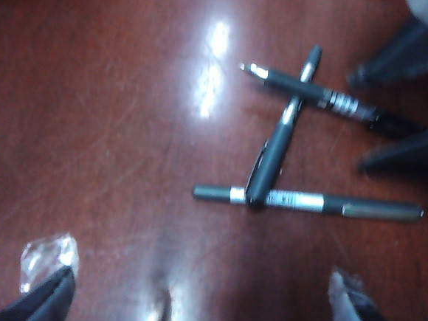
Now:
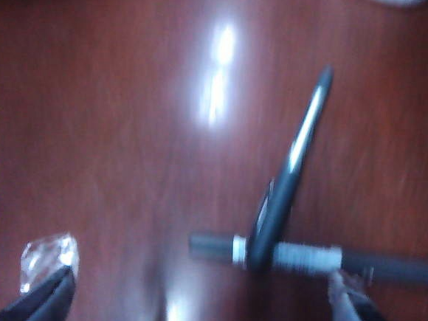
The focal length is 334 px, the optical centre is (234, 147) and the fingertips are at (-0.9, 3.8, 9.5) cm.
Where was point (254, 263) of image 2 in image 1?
[252, 197]
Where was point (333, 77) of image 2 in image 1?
[321, 54]
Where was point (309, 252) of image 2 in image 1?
[298, 194]
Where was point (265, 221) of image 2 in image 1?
[261, 167]
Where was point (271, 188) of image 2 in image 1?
[266, 145]
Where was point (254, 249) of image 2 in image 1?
[252, 188]
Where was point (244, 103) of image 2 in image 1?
[239, 82]
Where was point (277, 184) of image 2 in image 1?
[272, 138]
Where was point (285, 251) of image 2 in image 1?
[278, 194]
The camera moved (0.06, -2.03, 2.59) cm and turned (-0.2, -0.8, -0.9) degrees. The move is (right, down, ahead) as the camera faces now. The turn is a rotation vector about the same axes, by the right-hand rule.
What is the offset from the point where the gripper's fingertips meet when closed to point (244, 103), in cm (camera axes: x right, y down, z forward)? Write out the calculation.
In image 1: (239, 82)
Lens distortion: small
With the camera's turn undone = (239, 82) rotated by (0.2, 0.8, 0.9) degrees = (245, 81)
Shift in y = 81 - 103 = -22 px
Pixels from centre = 81 - 147 = -66 px
Depth = (focal length * move down - pixels from centre * move ahead) / shift = (334 * (-2.03) - (-66) * 2.59) / (-22) = (-678.02 - (-170.94)) / (-22) = -507.08 / (-22) = 23.0 cm
Right of the camera = (x - centre x) * depth / focal length = (244 - 234) * 23.0 / 334 = 0.7 cm
Down from the camera = (y - centre y) * depth / focal length = (103 - 147) * 23.0 / 334 = -3.0 cm
From the fingertips = (right, down, depth) - fingertips = (0.7, -3.0, 23.0) - (-0.9, 3.8, 9.5) = (1.6, -6.8, 13.5) cm
If I closed now, would that point be between the fingertips? no
